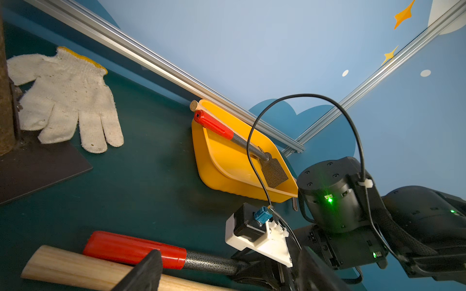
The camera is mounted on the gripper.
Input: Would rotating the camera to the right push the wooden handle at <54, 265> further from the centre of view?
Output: Yes.
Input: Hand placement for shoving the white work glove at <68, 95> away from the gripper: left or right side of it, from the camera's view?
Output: Right.
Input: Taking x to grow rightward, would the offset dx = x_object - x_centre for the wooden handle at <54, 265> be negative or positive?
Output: Negative.
